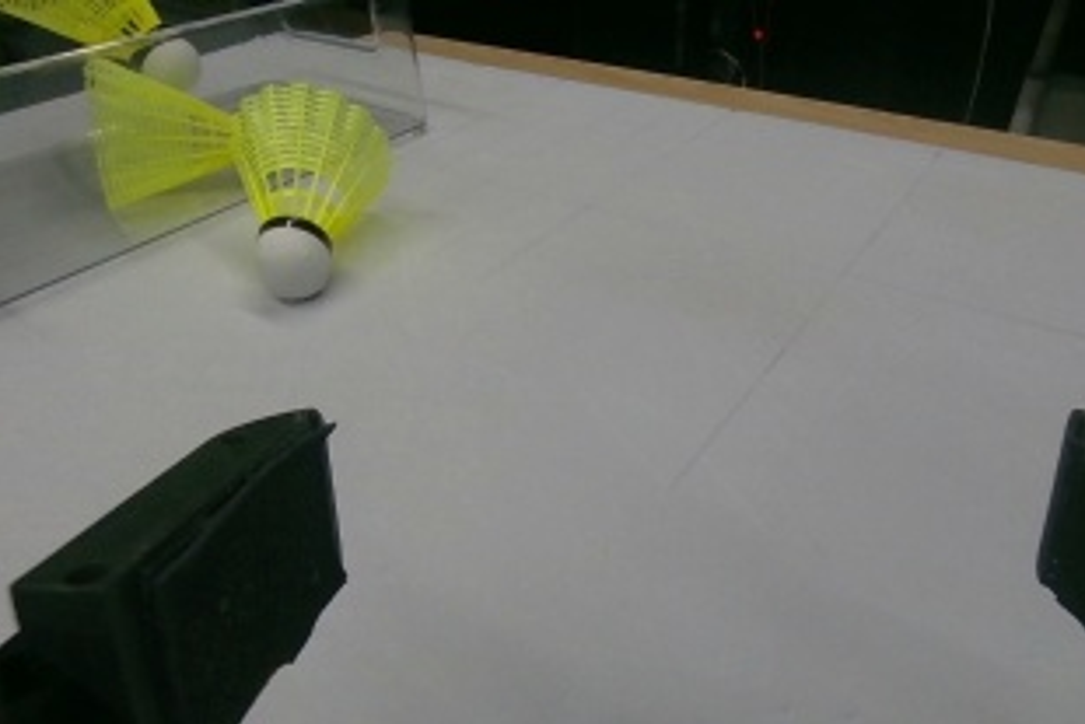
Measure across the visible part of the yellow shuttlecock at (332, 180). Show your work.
Real span ≈ 5.8 cm
Edges: (248, 201), (391, 166)
Apparent span = √((391 - 248)² + (201 - 166)²) = 147 px
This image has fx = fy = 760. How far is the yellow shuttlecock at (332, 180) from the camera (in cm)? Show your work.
Depth = focal length · real span / apparent span = 760 · 5.8 / 147 = 30.0 cm
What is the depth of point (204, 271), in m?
0.30
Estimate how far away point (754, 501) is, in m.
0.20
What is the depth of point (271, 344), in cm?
26.3
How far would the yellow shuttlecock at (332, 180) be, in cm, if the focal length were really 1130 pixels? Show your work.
Depth = focal length · real span / apparent span = 1130 · 5.8 / 147 = 44.6 cm
